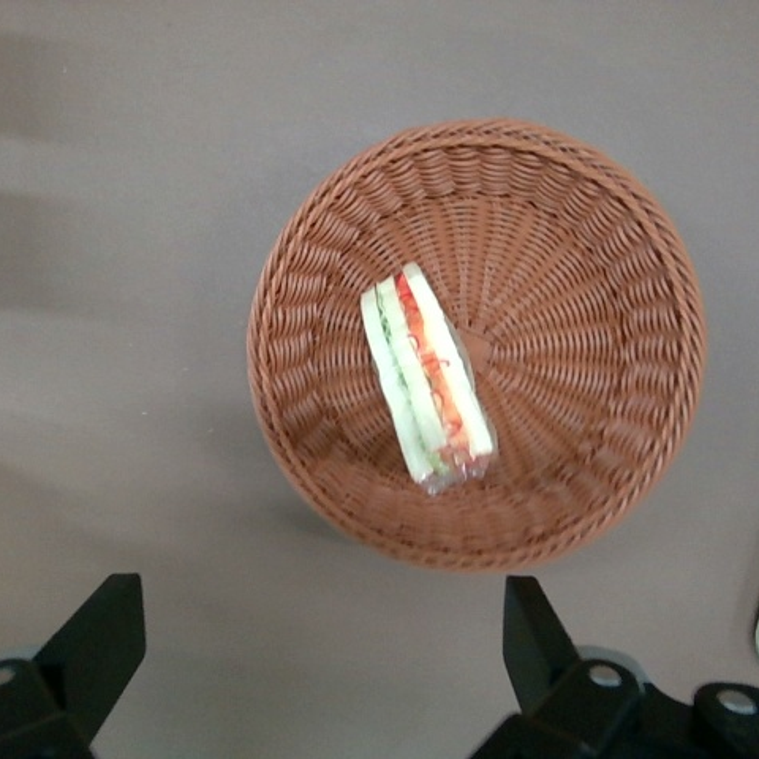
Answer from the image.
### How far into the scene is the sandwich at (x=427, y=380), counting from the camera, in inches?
14.0 inches

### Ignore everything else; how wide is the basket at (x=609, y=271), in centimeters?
29.1 centimeters

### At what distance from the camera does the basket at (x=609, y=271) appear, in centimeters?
42.1 centimeters

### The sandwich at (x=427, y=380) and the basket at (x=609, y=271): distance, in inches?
6.5 inches

